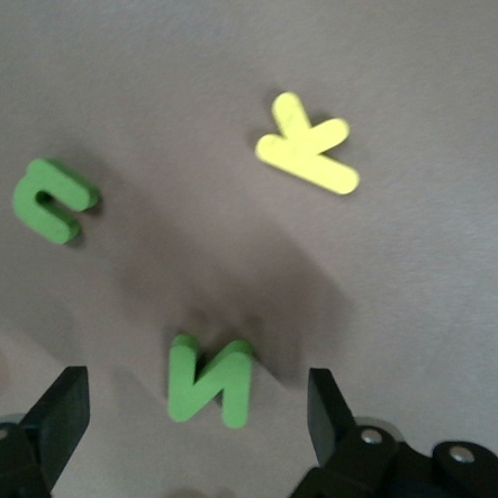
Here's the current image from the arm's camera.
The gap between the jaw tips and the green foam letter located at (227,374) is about 0.019 m.
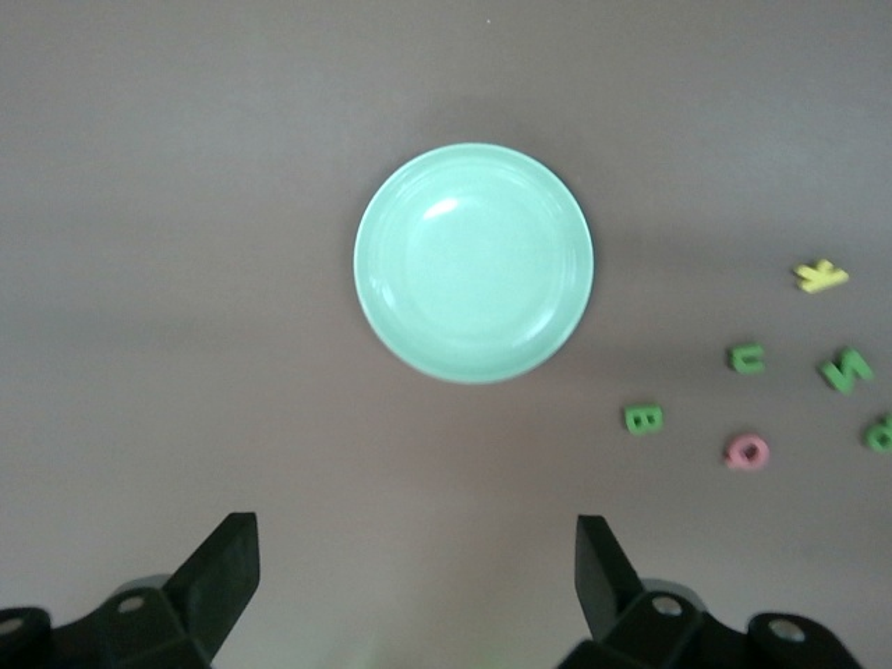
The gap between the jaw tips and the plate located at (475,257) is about 0.335 m.
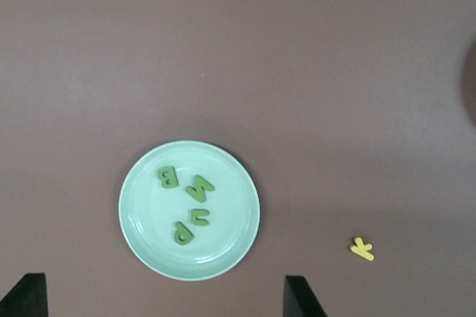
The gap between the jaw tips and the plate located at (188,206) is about 0.425 m.
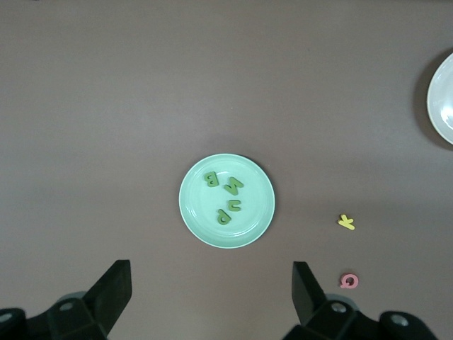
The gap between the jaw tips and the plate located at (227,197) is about 0.424 m.
